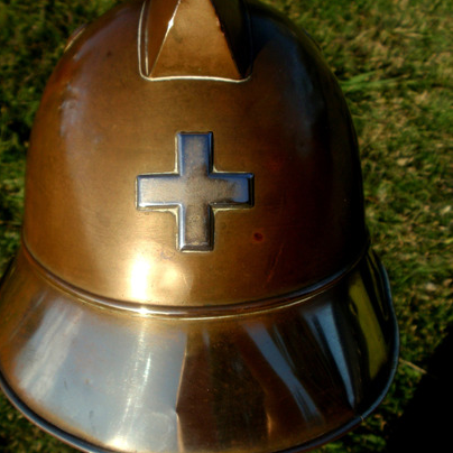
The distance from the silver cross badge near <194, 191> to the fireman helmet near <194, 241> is 3 cm.
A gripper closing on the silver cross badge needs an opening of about 6 cm.
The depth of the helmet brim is 44 cm.
